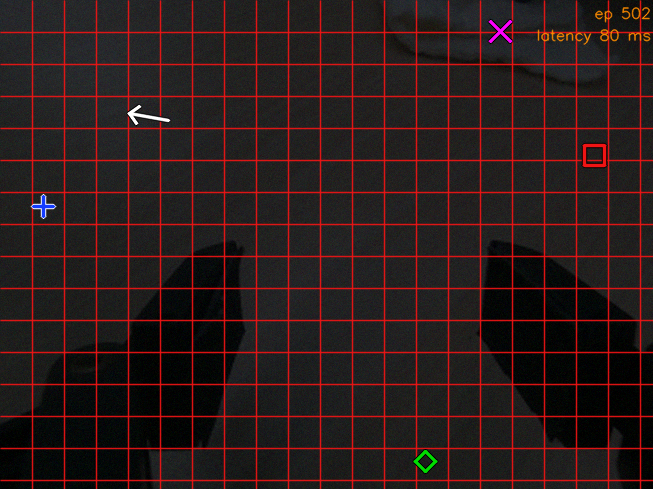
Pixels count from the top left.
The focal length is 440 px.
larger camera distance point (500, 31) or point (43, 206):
point (500, 31)
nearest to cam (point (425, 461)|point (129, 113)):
point (425, 461)
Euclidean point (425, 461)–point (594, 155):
6.9 inches
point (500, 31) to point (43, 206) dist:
10.6 inches
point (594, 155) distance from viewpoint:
8.8 inches
